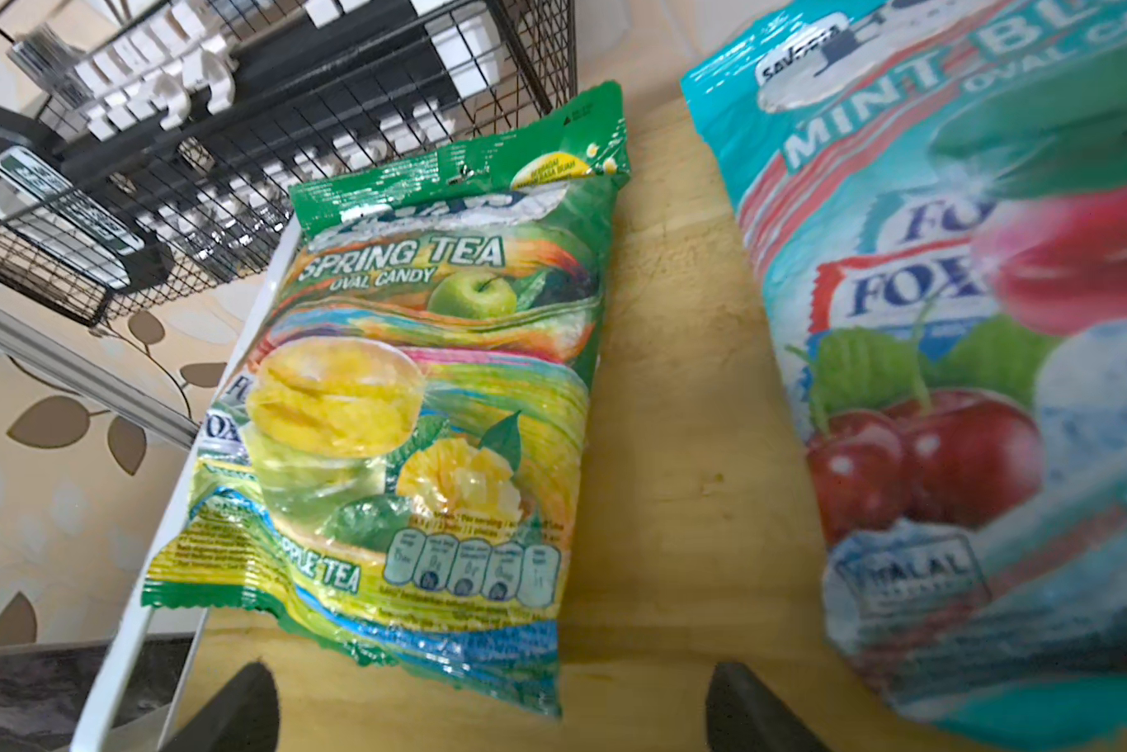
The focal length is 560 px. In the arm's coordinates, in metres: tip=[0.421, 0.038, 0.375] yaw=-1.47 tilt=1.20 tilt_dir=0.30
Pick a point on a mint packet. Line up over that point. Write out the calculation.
Mint packet: pixel (1020, 376)
Going straight down, the gripper lands at: (528, 711)
Error right in the picture ≈ 0.086 m
Error up in the picture ≈ 0.026 m
Picture right, in the arm's axes = (cos(yaw), sin(yaw)) = (cos(-1.47), sin(-1.47)) = (0.101, -0.995)
Picture up, in the arm's axes = (-sin(yaw), cos(yaw)) = (0.995, 0.101)
Move = error right * picture right + error up * picture up = 0.086 * (0.101, -0.995) + 0.026 * (0.995, 0.101) = (0.035, -0.083) m
Goal = tip + move = (0.421, 0.038) + (0.035, -0.083) = (0.456, -0.045) m
Distance to move = sqrt(0.035^2 + (-0.083)^2) = 0.090 m
Lined up already (within 0.02 m)? 0.090 >= 0.02, so no
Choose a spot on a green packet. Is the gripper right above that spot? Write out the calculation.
Green packet: pixel (419, 410)
Going straight down, the gripper lands at: (528, 711)
Error right in the picture ≈ -0.018 m
Error up in the picture ≈ 0.060 m
Picture right, in the arm's axes = (cos(yaw), sin(yaw)) = (cos(-1.47), sin(-1.47)) = (0.101, -0.995)
Picture up, in the arm's axes = (-sin(yaw), cos(yaw)) = (0.995, 0.101)
Move = error right * picture right + error up * picture up = -0.018 * (0.101, -0.995) + 0.060 * (0.995, 0.101) = (0.058, 0.024) m
Goal = tip + move = (0.421, 0.038) + (0.058, 0.024) = (0.479, 0.062) m
Distance to move = sqrt(0.058^2 + 0.024^2) = 0.063 m
Lined up (within 0.02 m)? 0.063 >= 0.02, so no
